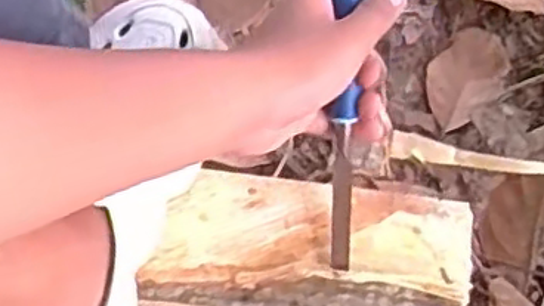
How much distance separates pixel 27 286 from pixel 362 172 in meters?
0.28

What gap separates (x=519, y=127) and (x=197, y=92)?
1.096ft

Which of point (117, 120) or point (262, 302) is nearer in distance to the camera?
point (117, 120)

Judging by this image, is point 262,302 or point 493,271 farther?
point 493,271

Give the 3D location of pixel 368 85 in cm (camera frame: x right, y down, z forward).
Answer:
(5.8, -4.1, 51.6)

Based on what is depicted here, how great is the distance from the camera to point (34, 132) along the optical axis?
335 millimetres

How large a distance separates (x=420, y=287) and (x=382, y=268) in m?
0.03

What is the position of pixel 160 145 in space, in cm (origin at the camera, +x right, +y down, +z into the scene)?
(-5.1, -0.3, 39.4)

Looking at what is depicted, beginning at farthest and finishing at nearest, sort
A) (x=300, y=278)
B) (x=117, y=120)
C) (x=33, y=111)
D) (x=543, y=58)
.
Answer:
(x=543, y=58)
(x=300, y=278)
(x=117, y=120)
(x=33, y=111)

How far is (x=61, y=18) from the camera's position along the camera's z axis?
41.8cm

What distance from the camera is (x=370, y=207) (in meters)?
0.57

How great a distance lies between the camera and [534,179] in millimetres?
622

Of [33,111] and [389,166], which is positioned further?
[389,166]

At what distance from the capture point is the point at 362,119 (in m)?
0.53

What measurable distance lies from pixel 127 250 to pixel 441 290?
0.20 metres

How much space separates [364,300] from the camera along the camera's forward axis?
21.77 inches

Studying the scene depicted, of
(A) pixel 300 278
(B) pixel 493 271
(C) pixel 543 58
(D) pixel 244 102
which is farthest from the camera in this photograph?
(C) pixel 543 58

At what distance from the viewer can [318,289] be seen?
550 millimetres

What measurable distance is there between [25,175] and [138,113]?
6.1cm

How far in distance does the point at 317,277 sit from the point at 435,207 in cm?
9.3

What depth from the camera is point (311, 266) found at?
1.824ft

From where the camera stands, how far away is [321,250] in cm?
56.0

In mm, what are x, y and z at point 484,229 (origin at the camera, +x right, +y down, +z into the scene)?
(155, 56, 628)
